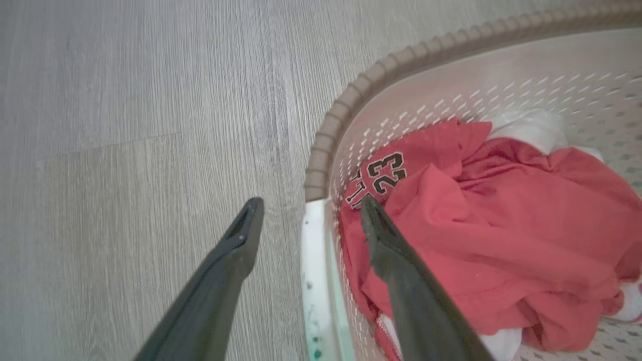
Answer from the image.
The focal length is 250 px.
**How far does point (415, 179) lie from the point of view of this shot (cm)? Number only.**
18.0

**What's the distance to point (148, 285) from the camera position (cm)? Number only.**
24.5

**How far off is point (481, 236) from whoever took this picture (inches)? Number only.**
6.4

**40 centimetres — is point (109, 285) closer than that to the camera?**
yep

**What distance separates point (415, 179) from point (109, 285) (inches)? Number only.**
12.6

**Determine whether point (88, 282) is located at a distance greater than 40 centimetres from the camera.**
nope

